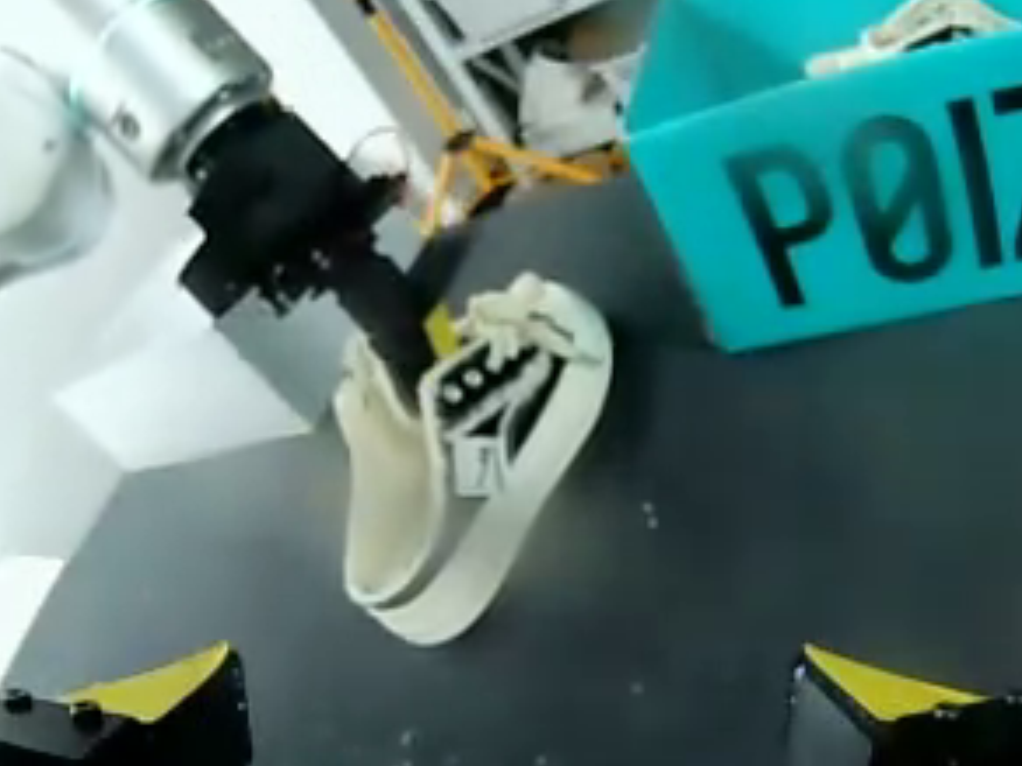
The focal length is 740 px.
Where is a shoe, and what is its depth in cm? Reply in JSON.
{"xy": [460, 477], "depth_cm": 40.6}
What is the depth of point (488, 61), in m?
2.627
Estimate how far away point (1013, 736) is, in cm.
6.3
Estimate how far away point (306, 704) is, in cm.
41.6
